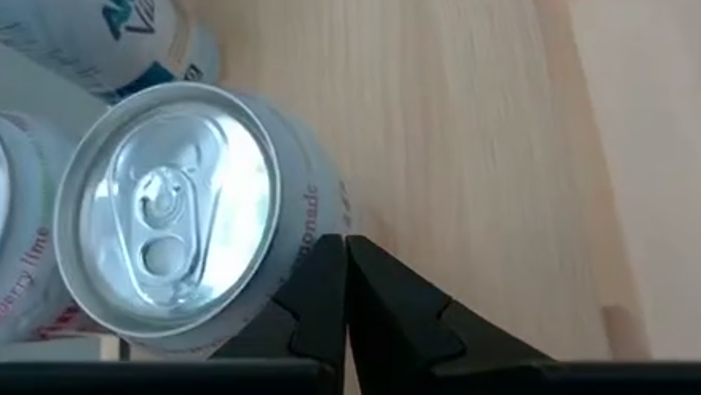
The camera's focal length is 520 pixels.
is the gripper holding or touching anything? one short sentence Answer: The fingers look closed with nothing gripped between them, though they're right by the side of the lemonade can and may be touching it.
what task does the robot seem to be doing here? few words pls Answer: Probably picking up or placing drinks
How much more remote from the camera is point (631, 282) than point (574, 277)? Give it in metres. Answer: 0.037 m.
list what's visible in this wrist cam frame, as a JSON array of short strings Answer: ["drink can with silver top and pull tab", "partly visible can at left edge", "white can-like container with blue print at top left", "light wood surface", "black gripper fingers"]
